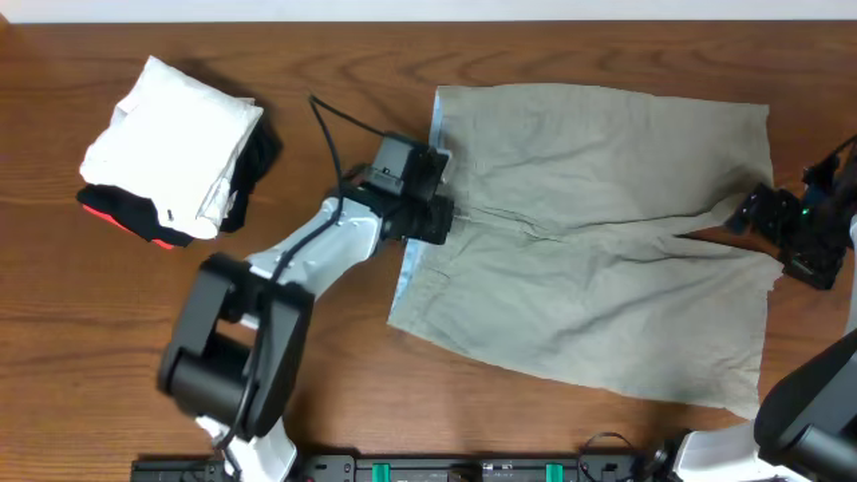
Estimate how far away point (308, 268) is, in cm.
52.1
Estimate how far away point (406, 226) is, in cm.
77.6
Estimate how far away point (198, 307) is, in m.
0.48
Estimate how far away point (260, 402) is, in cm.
46.8
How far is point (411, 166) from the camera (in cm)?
73.0
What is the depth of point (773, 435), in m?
0.47
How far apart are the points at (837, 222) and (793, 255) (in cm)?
9.4
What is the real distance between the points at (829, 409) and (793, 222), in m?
0.32
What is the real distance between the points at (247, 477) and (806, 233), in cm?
66.0
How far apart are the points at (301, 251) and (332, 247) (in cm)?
3.3
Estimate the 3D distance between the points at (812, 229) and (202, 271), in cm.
62.2
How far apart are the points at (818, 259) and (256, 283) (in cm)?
63.4
